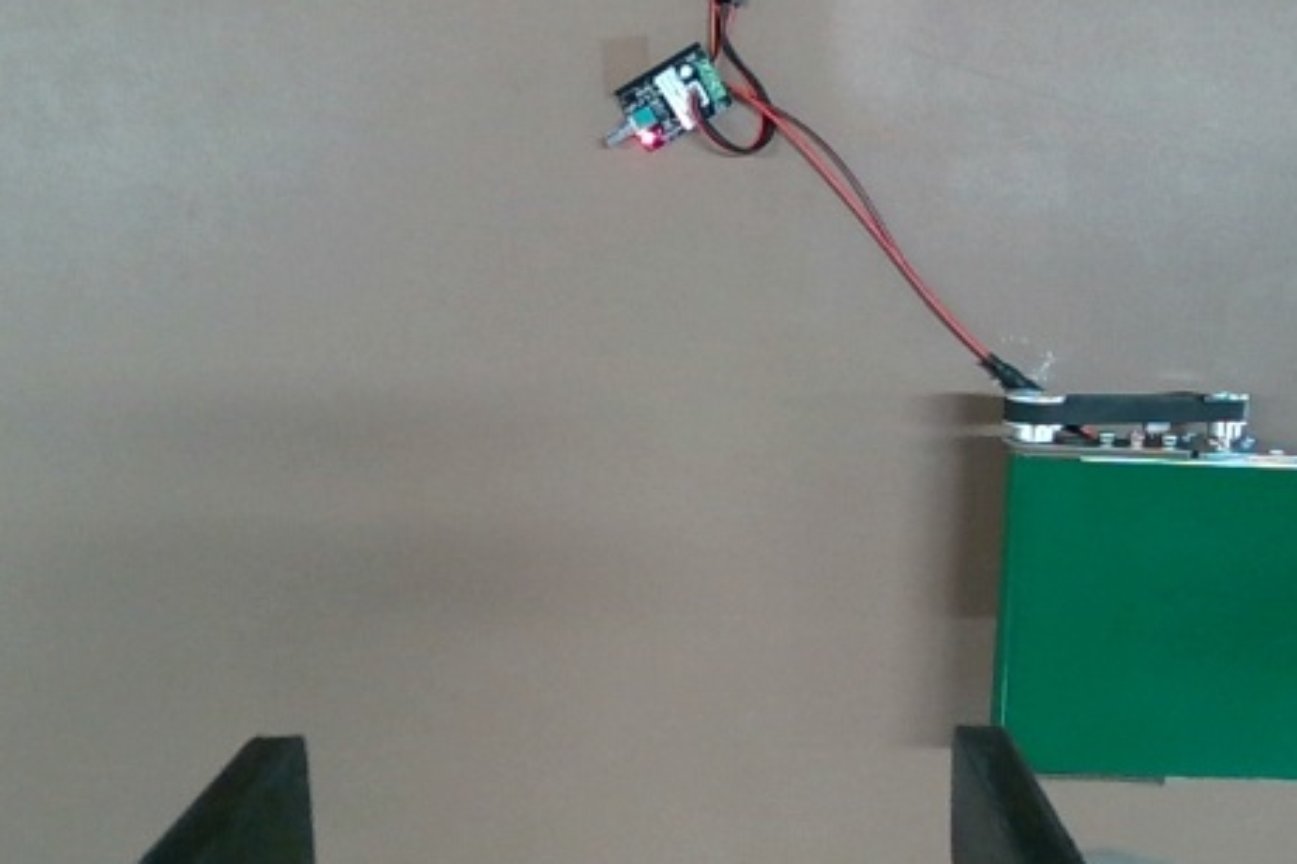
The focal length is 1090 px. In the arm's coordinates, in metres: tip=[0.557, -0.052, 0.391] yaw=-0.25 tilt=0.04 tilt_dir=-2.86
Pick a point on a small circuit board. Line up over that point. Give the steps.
Small circuit board: pixel (662, 105)
Where the gripper would land: (711, 383)
Offset right in the image ≈ -0.021 m
Offset up in the image ≈ 0.140 m
Image right, in the arm's axes = (cos(yaw), sin(yaw)) = (cos(-0.25), sin(-0.25)) = (0.969, -0.247)
Image up, in the arm's axes = (-sin(yaw), cos(yaw)) = (0.247, 0.969)
Move = offset right · image right + offset up · image up = -0.021 · (0.969, -0.247) + 0.140 · (0.247, 0.969) = (0.014, 0.141) m
New position = tip + move = (0.557, -0.052) + (0.014, 0.141) = (0.571, 0.089) m
Distance to move = √(0.014² + 0.141²) = 0.142 m
Lined up before the move (within 0.02 m)? 0.142 ≥ 0.02, so no
